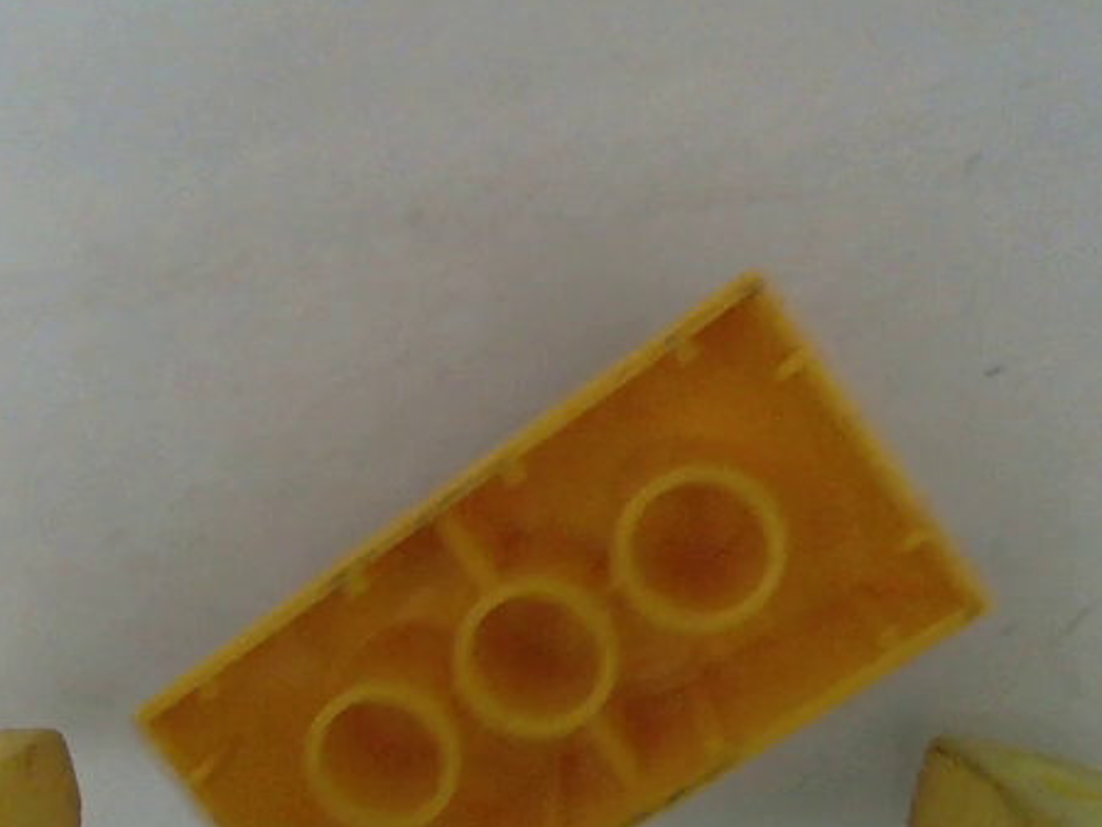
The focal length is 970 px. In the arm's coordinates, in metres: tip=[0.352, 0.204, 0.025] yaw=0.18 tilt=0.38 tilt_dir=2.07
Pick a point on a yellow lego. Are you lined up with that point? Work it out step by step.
Yellow lego: at (693, 560)
Going straight down, the gripper lands at: (497, 784)
Error right in the image ≈ 0.017 m
Error up in the image ≈ 0.025 m
Image right, in the arm's axes = (cos(yaw), sin(yaw)) = (cos(0.18), sin(0.18)) = (0.984, 0.179)
Image up, in the arm's axes = (-sin(yaw), cos(yaw)) = (-0.179, 0.984)
Move = error right × image right + error up × image up = 0.017 × (0.984, 0.179) + 0.025 × (-0.179, 0.984) = (0.012, 0.028) m
Target = tip + move = (0.352, 0.204) + (0.012, 0.028) = (0.364, 0.232) m
Distance to move = √(0.012² + 0.028²) = 0.030 m
Lined up (within 0.02 m)? 0.030 ≥ 0.02, so no
